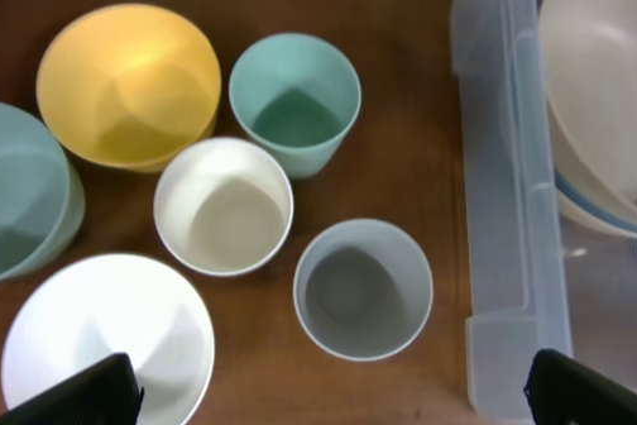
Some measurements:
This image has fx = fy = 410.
The horizontal offset in the image from the tool tip to the teal cup at x=295, y=86 is 3.0 centimeters left.
The separation between the fingertips and the white bowl at x=118, y=304 measures 23.9 centimeters.
Measured in the wrist cam image, the teal cup at x=295, y=86's vertical distance from the end effector's aim line is 3.4 centimeters up.
From the viewpoint of this photo, the teal cup at x=295, y=86 is 29.6 centimeters away.
